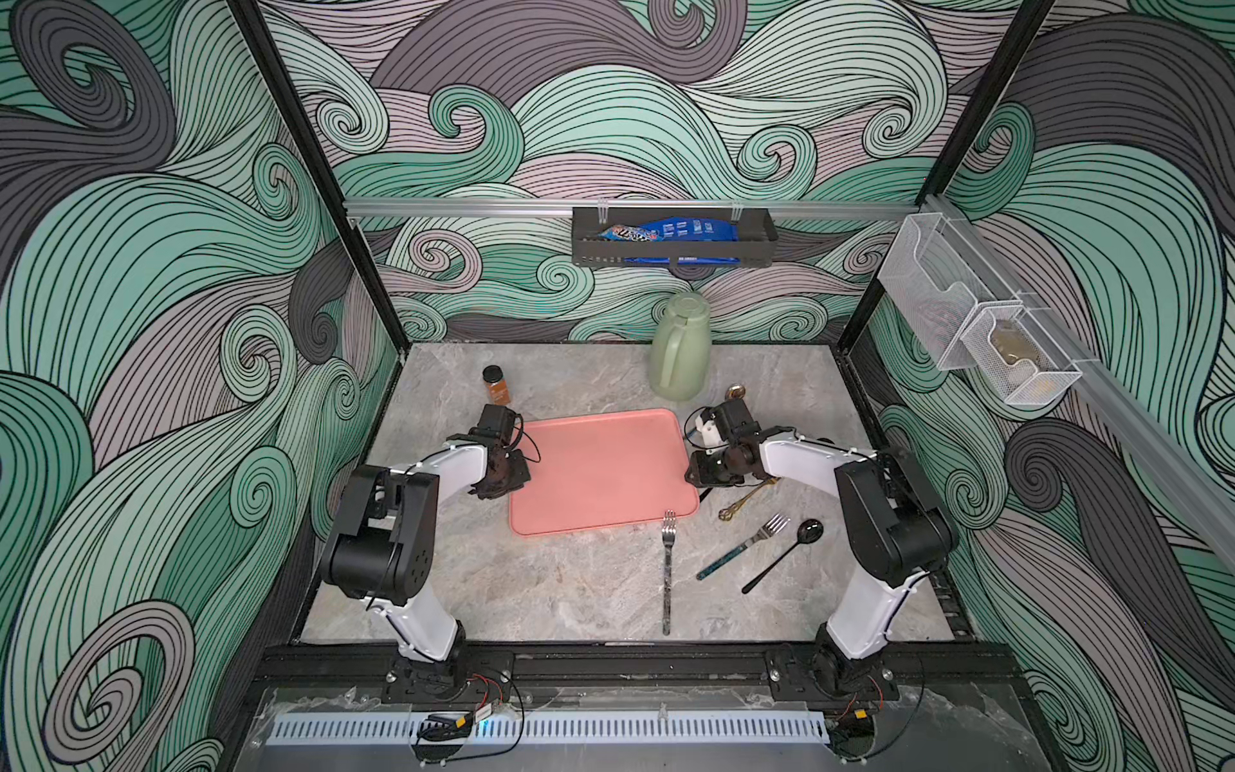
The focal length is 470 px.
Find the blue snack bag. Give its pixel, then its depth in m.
(669, 229), 0.943 m
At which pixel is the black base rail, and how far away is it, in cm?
(542, 676), 75.9 cm
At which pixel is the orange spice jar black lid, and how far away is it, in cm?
(493, 374), 104.0 cm
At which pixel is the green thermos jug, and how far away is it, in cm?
(680, 344), 94.9 cm
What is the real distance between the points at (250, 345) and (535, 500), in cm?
55.4
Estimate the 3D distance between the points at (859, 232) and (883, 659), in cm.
83.4
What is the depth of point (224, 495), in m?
0.692
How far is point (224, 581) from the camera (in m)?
0.689
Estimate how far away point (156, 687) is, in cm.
58.6
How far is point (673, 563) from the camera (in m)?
0.873
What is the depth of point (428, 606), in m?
0.577
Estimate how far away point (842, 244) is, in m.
1.058
